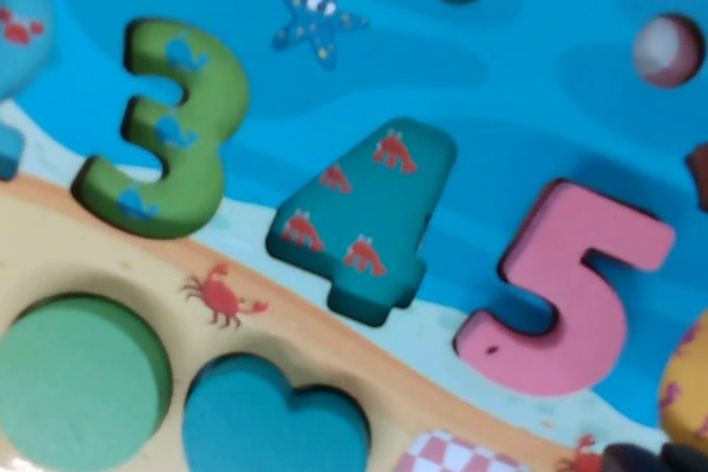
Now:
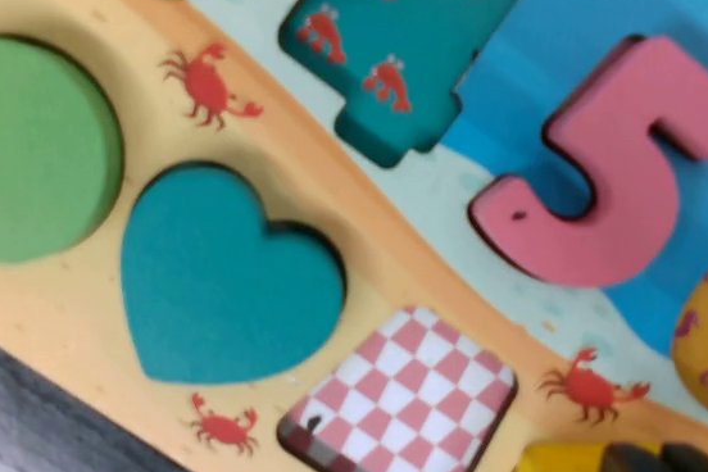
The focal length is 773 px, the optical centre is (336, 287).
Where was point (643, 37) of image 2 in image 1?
[560, 183]
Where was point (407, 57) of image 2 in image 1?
[373, 233]
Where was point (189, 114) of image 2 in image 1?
[211, 321]
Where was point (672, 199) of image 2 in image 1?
[619, 307]
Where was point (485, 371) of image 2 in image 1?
[506, 466]
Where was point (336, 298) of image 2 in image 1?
[363, 437]
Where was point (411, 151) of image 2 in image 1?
[393, 309]
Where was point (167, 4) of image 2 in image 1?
[175, 244]
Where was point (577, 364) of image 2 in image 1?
[581, 450]
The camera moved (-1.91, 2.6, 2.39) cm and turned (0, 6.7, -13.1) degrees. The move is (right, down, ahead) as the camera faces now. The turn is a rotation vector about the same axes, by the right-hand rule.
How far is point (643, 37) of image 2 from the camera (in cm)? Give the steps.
Same point in image 1: (560, 183)
Lens distortion: small
Corrected for the turn = (560, 183) rotated by (0, -6.7, 13.1) degrees = (483, 228)
Shift in y = 228 - 37 = 191 px
Pixels from centre = 228 - 287 = -59 px
Depth = (focal length · move down - pixels from centre · move ahead) / shift = (773 · 2.6 - (-59) · 2.39) / 191 = (2009.8 - (-141.01)) / 191 = 2150.81 / 191 = 11.3 cm
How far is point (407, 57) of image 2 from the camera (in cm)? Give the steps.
Same point in image 1: (373, 233)
Lens distortion: small
Corrected for the turn = (373, 233) rotated by (0, -6.7, 13.1) degrees = (295, 232)
Shift in y = 232 - 57 = 175 px
Pixels from centre = 232 - 287 = -55 px
Depth = (focal length · move down - pixels from centre · move ahead) / shift = (773 · 2.6 - (-55) · 2.39) / 175 = (2009.8 - (-131.45)) / 175 = 2141.25 / 175 = 12.2 cm
